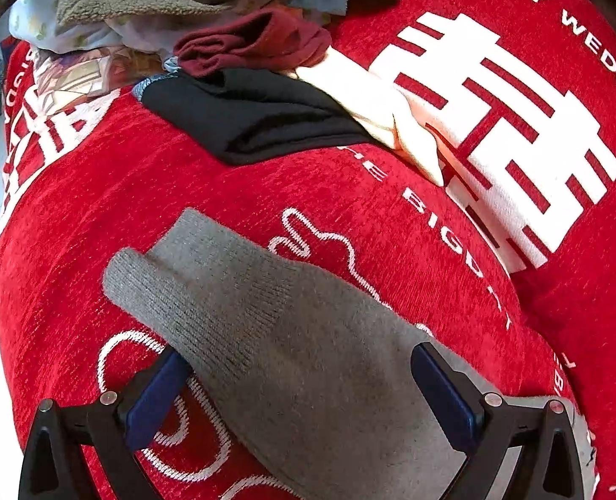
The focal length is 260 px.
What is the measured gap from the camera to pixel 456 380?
73mm

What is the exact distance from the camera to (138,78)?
212 millimetres

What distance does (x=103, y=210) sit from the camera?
120 millimetres

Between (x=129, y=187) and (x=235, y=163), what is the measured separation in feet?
0.243

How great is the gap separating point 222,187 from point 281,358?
4.30 inches

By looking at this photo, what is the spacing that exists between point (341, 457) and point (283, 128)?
22.0 centimetres

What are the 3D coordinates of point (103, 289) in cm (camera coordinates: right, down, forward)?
(-10.1, 1.8, 10.0)

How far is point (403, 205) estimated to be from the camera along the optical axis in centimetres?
21.7

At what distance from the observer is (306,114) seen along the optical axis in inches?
8.28

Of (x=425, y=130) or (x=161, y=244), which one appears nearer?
(x=161, y=244)

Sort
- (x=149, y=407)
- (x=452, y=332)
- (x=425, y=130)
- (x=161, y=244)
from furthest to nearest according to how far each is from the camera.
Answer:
(x=425, y=130) > (x=452, y=332) > (x=161, y=244) > (x=149, y=407)

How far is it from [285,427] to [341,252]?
10.3 cm

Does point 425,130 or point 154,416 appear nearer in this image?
point 154,416

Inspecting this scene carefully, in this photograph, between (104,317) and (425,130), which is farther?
(425,130)

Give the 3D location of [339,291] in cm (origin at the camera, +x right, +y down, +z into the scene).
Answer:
(1.6, 2.1, 12.8)

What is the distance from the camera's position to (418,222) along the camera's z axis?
0.212 metres

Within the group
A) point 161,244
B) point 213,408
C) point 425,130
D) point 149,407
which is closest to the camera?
point 149,407

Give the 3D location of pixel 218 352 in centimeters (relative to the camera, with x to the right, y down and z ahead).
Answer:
(-3.7, 4.2, 9.7)

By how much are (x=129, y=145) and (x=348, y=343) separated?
0.659 feet

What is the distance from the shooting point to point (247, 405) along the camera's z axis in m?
0.090

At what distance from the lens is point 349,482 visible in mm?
79

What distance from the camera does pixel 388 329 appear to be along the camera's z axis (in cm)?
12.4

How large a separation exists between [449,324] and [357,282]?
0.077 metres
